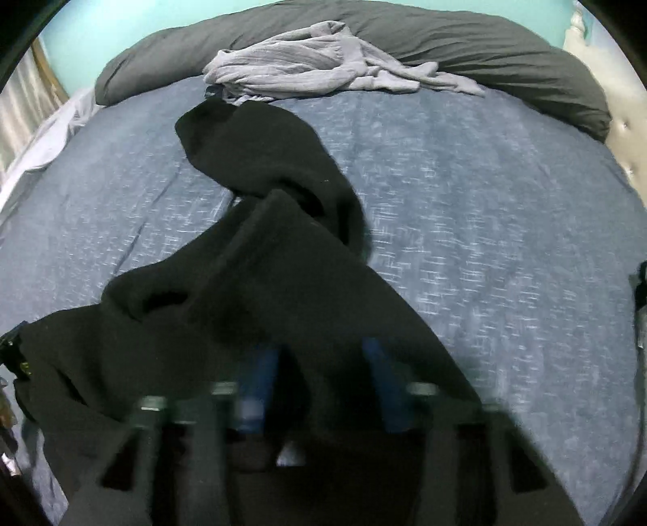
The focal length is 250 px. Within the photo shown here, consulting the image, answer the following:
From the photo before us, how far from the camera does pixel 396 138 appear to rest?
0.281 m

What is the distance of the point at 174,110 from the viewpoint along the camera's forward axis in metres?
0.472

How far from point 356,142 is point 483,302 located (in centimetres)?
23.9

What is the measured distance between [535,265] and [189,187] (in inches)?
16.07

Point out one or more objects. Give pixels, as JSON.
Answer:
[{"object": "black garment", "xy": [243, 283]}, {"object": "crumpled light grey garment", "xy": [307, 61]}, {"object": "rolled dark grey duvet", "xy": [485, 45]}]

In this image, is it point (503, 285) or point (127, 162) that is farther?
point (127, 162)

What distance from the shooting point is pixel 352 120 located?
314 mm

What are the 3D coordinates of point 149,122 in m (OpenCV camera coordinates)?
(-0.505, -0.454, 0.476)

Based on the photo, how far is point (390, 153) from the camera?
0.265 meters

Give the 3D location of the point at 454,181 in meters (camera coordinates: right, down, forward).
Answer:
(0.144, -0.109, 0.233)

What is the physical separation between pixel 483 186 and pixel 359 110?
0.232 m

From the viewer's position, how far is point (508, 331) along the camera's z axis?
15.2 cm

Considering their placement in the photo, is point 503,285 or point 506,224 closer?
point 503,285

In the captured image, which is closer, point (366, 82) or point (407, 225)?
point (407, 225)

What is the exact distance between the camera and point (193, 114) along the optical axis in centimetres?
28.6

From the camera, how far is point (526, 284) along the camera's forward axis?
0.166 m

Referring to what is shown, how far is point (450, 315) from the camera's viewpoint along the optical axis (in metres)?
0.167

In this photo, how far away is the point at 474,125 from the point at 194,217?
439 millimetres
